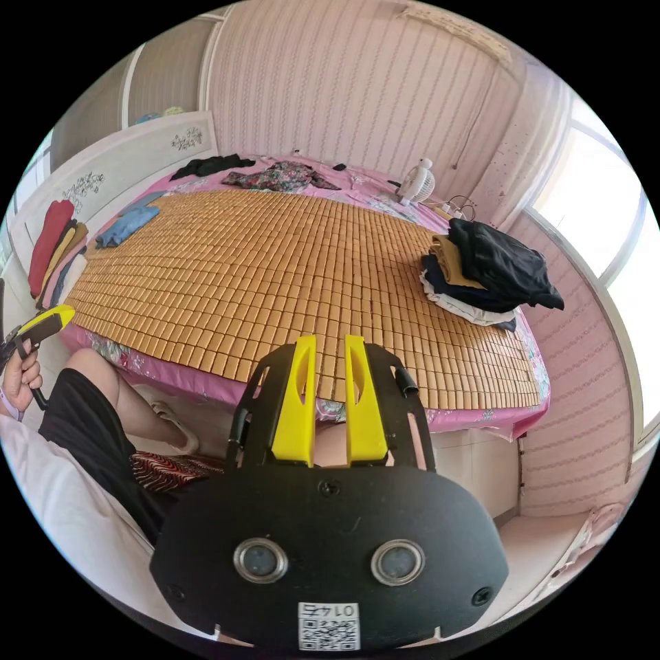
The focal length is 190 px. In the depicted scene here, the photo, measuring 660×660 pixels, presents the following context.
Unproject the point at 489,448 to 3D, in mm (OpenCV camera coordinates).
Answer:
(830, 587, 698)

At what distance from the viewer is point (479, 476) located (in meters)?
0.620

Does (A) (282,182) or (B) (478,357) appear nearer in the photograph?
(B) (478,357)

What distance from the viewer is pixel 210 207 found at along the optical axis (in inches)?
21.09

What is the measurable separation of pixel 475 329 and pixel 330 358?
40.2 cm

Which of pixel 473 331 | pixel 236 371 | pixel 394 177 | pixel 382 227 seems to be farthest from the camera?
pixel 394 177

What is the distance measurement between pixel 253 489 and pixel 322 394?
9.69 inches

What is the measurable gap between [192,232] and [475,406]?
0.865 m

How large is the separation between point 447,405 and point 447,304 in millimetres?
253

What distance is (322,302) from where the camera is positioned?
377 mm

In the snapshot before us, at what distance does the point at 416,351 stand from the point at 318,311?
20.9cm

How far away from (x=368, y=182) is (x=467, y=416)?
127.8cm

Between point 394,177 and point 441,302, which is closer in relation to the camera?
point 441,302

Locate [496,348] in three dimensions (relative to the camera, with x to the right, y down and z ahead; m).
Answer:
(0.450, 0.033, 0.410)

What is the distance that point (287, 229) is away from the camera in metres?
0.507

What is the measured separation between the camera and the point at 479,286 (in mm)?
363

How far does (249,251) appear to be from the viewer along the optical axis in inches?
17.01

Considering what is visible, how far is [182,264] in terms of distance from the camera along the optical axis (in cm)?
37.0

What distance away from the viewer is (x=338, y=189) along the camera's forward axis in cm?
77.0

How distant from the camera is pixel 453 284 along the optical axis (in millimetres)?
378

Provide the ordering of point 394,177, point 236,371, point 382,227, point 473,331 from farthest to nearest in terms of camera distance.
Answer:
point 394,177, point 382,227, point 473,331, point 236,371

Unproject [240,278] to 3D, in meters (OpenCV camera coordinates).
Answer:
(-0.195, -0.126, 0.375)

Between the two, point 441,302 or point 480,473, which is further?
point 480,473
